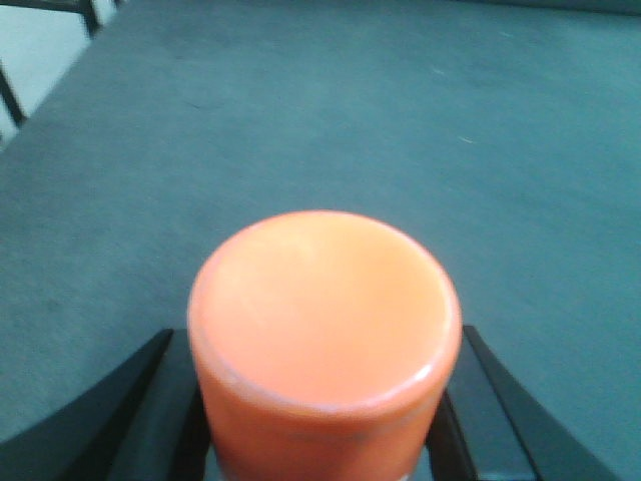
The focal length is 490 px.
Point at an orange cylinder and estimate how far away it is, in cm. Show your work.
Position in the image: (326, 316)
Opposite edges: (191, 345), (459, 345)
Apparent size = 459 - 191 = 268 px
True size ≈ 4.2 cm
Depth = focal length * true size / apparent size = 490 * 4.2 / 268 = 7.7 cm
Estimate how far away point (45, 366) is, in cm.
31.5
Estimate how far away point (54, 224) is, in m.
0.394
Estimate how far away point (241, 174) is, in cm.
43.6
